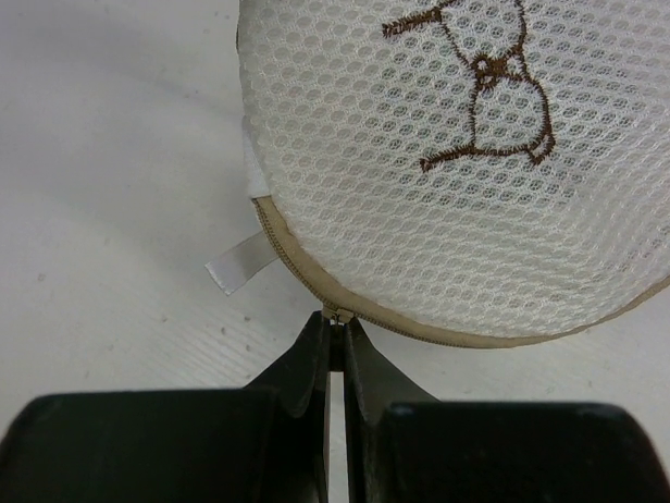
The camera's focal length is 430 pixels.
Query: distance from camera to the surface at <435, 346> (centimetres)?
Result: 22.9cm
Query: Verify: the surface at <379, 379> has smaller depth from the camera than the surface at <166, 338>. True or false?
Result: true
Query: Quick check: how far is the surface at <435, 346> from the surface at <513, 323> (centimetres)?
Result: 10.4cm
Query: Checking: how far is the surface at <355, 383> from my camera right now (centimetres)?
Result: 8.6cm
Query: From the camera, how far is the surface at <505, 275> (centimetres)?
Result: 12.9cm
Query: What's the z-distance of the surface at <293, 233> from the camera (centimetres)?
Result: 12.9cm
